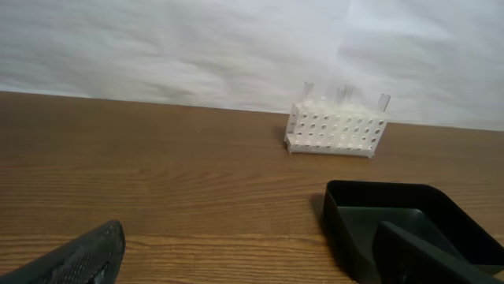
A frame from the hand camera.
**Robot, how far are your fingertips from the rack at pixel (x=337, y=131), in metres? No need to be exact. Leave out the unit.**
0.43

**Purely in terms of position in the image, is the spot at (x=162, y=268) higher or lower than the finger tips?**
lower

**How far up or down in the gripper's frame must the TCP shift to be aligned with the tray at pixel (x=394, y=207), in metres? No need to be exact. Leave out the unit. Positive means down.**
0.18

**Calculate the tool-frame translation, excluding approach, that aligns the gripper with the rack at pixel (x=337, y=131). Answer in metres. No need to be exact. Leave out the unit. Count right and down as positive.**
[0.16, 0.12]

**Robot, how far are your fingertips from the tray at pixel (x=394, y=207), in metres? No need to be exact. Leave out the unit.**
0.37

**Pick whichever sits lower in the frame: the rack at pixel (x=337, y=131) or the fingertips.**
the fingertips

